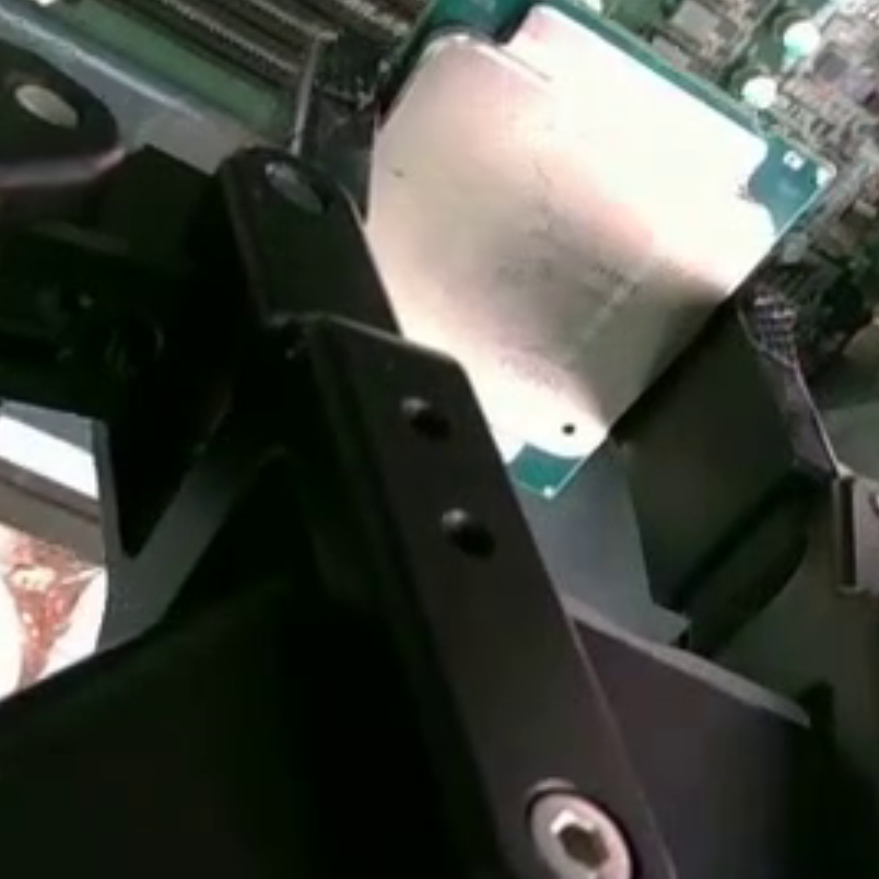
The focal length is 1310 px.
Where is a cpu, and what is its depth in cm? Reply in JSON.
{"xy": [555, 175], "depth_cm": 14.4}
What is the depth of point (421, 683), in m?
0.073
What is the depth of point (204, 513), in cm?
10.4
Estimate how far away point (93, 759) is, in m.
0.068
